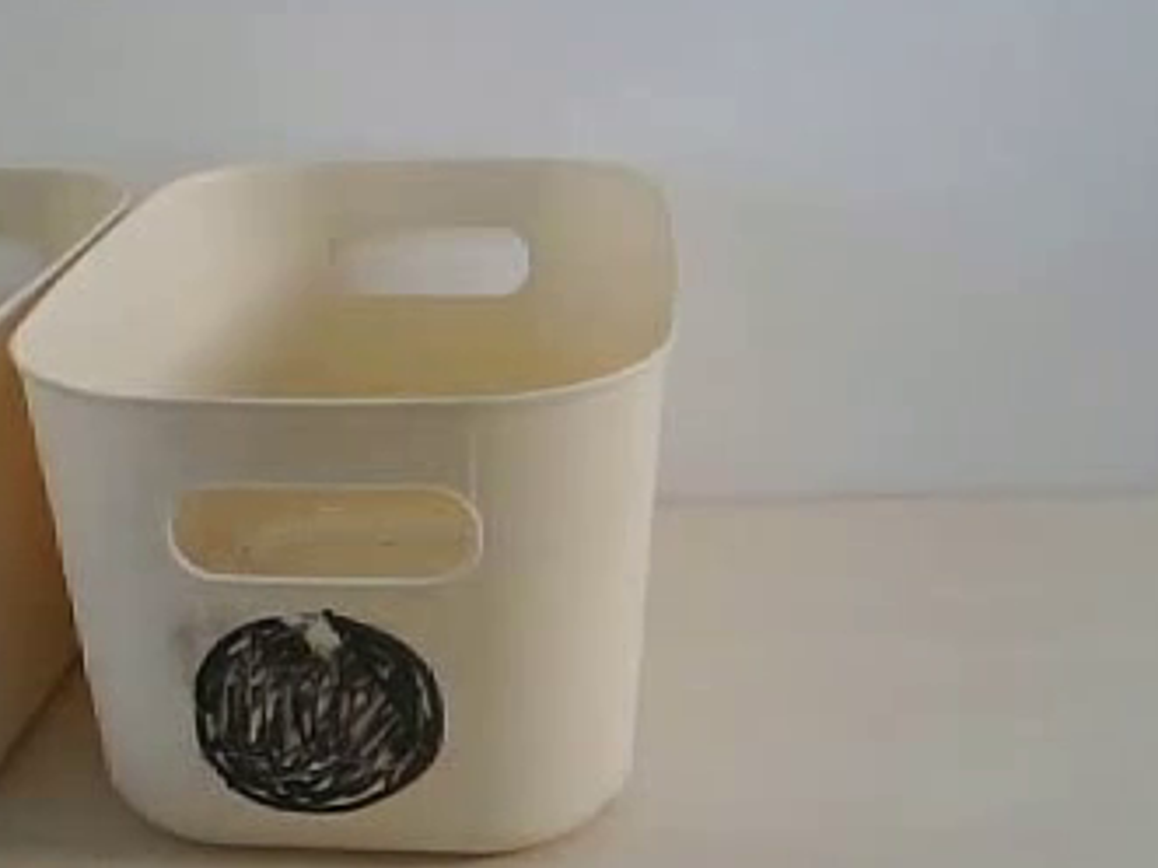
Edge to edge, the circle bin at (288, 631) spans 15.7 centimeters.
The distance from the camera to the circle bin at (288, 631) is 44.8 centimeters.
